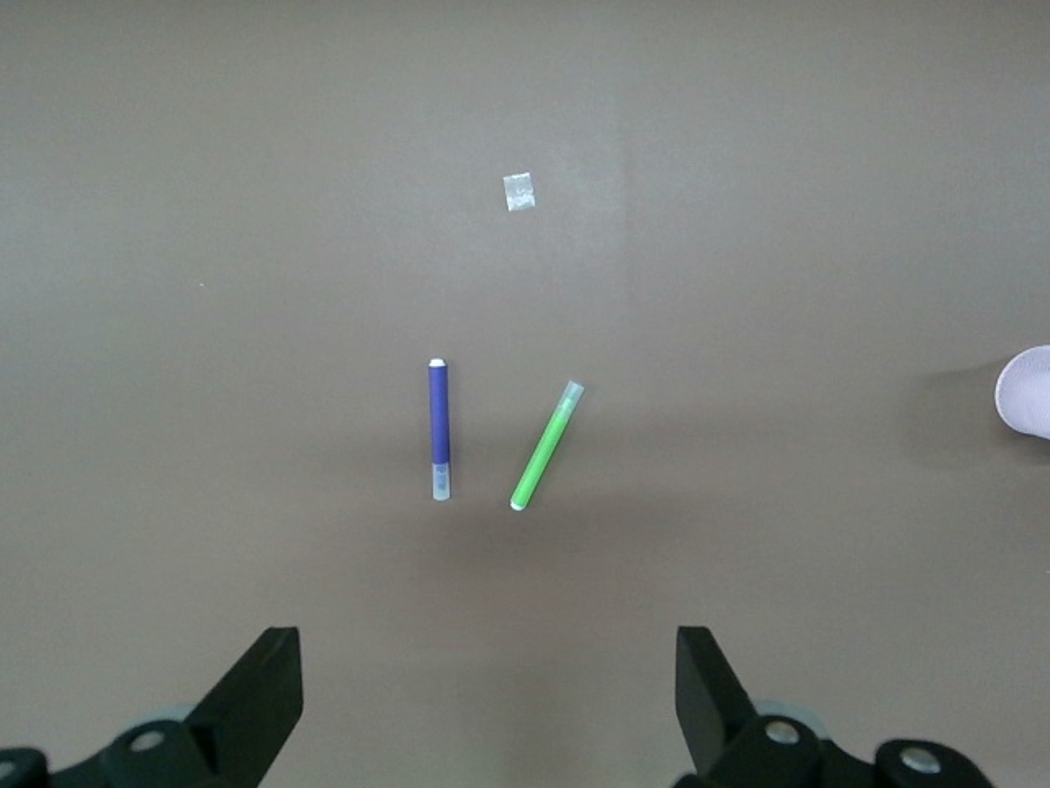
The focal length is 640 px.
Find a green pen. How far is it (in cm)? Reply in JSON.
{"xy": [548, 447], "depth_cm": 58.6}
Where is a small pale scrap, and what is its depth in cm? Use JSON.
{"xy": [517, 191], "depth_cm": 55.7}
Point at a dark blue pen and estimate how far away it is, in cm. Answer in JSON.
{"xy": [440, 429], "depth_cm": 58.6}
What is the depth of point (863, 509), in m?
0.595
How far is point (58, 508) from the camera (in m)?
0.620
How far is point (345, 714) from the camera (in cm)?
64.8
